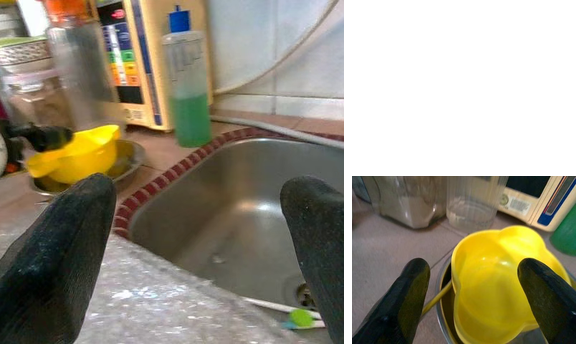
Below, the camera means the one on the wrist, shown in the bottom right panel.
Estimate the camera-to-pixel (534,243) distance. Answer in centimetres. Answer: 15.9 cm
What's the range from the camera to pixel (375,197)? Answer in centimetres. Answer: 22.5 cm
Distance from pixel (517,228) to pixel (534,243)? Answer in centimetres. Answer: 2.6 cm
